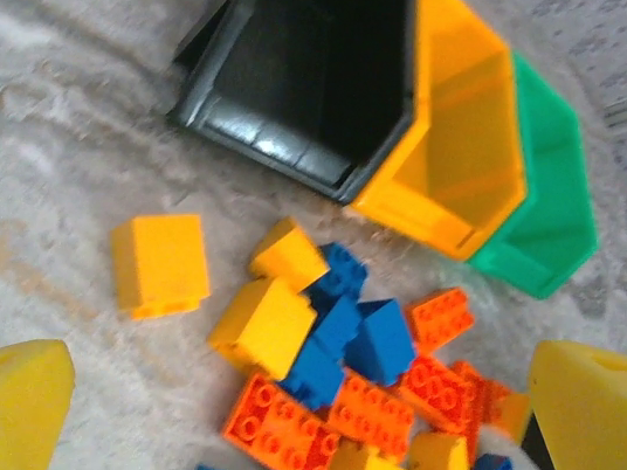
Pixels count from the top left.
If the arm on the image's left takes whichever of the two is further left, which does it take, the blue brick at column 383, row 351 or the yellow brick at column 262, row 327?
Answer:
the yellow brick
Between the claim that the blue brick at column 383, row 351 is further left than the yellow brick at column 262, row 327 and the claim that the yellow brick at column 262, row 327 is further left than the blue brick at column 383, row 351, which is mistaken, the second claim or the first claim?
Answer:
the first claim
